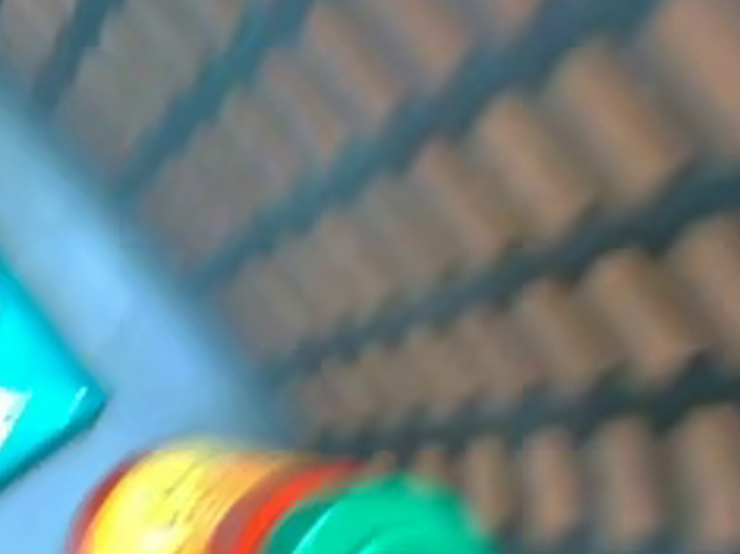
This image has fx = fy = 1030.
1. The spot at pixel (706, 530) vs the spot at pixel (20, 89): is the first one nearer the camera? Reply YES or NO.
YES
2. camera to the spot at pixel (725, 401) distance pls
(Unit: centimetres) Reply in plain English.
Relative to the camera, the spot at pixel (725, 401) sits at a depth of 18.2 centimetres.
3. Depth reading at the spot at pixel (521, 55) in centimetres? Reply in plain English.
The spot at pixel (521, 55) appears at a camera distance of 16.7 centimetres.
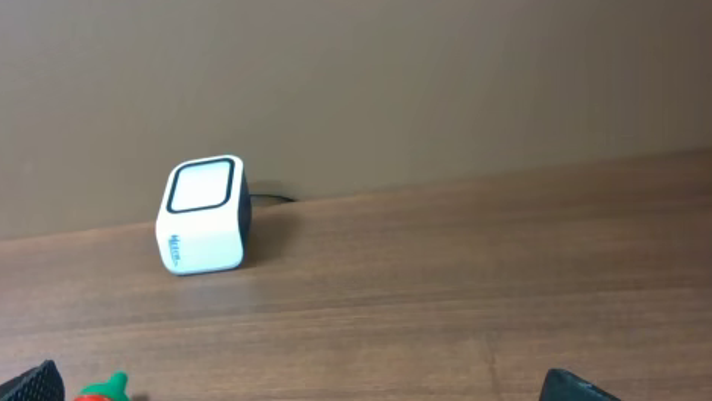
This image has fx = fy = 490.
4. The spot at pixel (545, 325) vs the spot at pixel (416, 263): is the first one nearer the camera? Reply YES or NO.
YES
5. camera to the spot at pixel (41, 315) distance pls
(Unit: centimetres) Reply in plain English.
Relative to the camera, the spot at pixel (41, 315) sits at a depth of 47.3 centimetres.
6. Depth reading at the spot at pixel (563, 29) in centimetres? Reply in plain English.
The spot at pixel (563, 29) appears at a camera distance of 56.3 centimetres.
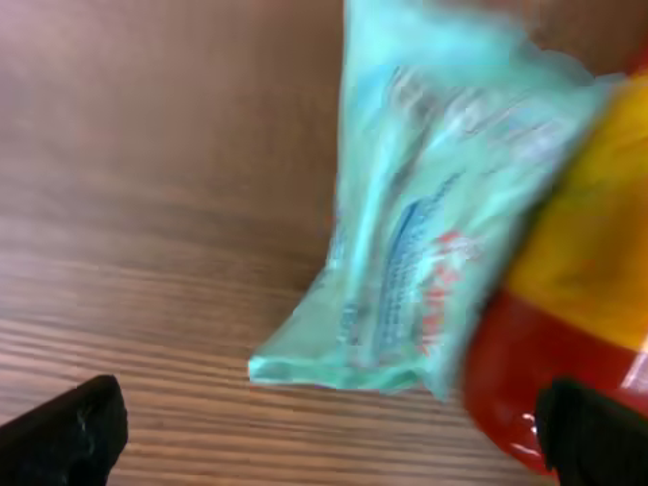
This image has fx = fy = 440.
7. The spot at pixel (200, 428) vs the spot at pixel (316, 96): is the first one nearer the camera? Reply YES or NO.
NO
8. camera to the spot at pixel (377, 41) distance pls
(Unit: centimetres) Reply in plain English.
Relative to the camera, the spot at pixel (377, 41) sits at a depth of 12.7 centimetres.
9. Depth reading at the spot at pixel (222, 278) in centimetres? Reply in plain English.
The spot at pixel (222, 278) appears at a camera distance of 15.8 centimetres.
